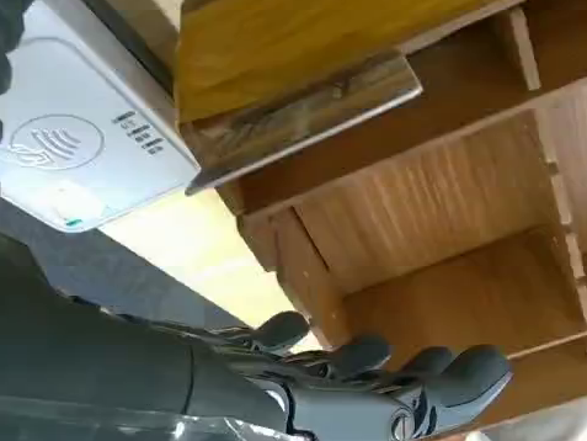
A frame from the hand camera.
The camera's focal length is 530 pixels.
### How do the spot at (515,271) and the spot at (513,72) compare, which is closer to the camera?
The spot at (513,72), it seems.

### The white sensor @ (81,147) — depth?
That's 22.3 centimetres.

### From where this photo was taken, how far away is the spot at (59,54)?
It's 18.5 centimetres away.

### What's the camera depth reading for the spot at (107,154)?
Estimated at 22.8 centimetres.

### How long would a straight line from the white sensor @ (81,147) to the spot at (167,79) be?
Close to 4.4 centimetres.

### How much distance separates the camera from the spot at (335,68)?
15.6 centimetres, roughly.

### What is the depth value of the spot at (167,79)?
I'd estimate 22.5 centimetres.

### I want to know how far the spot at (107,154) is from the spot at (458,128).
About 14.2 centimetres apart.

